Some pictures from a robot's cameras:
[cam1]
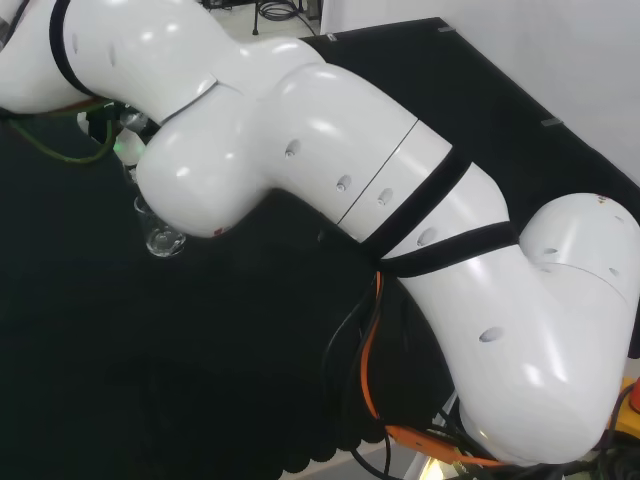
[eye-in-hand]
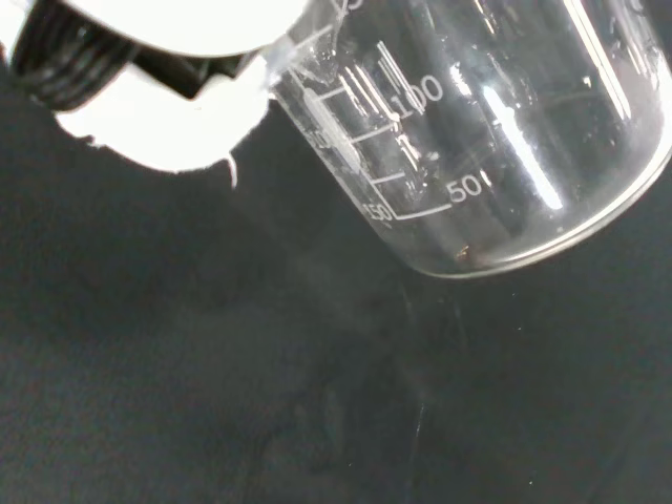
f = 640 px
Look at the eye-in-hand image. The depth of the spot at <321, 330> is 12.9 inches.
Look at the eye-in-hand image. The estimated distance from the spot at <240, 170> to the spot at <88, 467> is 5.8 inches.
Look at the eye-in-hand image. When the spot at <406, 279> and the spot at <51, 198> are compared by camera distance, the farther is the spot at <406, 279>.
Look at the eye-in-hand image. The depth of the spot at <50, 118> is 10.2 inches.
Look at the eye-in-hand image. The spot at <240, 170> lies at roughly 11.8 inches from the camera.
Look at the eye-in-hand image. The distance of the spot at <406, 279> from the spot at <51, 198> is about 7.1 inches.
